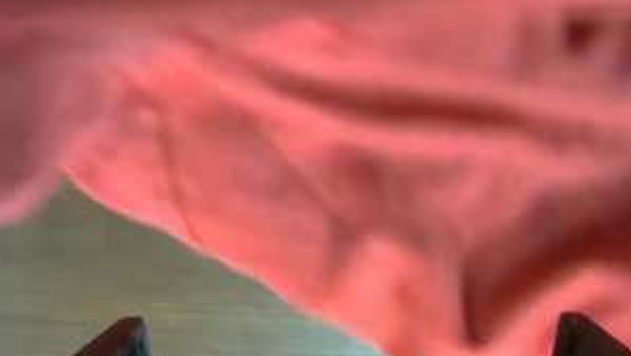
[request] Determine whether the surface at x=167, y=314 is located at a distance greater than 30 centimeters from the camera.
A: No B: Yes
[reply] A: No
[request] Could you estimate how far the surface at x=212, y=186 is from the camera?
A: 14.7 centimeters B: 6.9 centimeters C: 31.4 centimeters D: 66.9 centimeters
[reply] A: 14.7 centimeters
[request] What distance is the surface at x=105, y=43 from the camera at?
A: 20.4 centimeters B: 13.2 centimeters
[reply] B: 13.2 centimeters
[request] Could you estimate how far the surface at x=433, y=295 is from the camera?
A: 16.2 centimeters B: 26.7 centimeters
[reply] A: 16.2 centimeters
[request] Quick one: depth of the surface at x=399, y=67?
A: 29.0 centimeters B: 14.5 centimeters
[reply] B: 14.5 centimeters
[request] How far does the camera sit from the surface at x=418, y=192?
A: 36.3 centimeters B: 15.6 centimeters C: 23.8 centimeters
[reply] B: 15.6 centimeters
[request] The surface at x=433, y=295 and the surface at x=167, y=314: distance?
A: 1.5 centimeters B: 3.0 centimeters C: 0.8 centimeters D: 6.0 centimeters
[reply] D: 6.0 centimeters
